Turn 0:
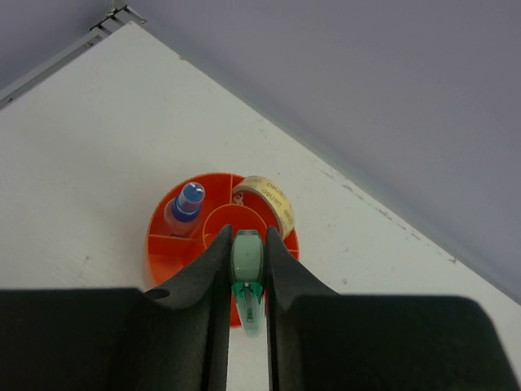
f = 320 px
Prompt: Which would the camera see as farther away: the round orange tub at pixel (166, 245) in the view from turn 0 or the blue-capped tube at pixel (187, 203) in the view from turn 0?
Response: The round orange tub is further.

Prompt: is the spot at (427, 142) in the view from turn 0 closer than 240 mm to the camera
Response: No

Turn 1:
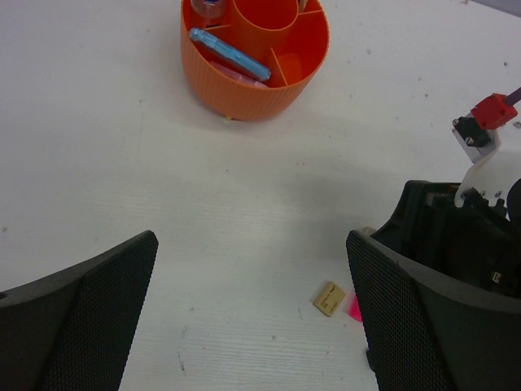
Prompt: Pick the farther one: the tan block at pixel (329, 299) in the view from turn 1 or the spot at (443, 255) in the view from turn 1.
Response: The tan block at pixel (329, 299) in the view from turn 1 is the more distant one.

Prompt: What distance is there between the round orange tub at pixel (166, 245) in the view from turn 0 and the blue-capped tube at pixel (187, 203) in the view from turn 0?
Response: Straight line: 73 mm.

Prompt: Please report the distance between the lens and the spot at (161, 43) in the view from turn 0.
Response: Around 481 mm.

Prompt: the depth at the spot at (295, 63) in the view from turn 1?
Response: I'd estimate 387 mm.

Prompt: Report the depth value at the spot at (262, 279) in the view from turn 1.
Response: Depth: 350 mm.

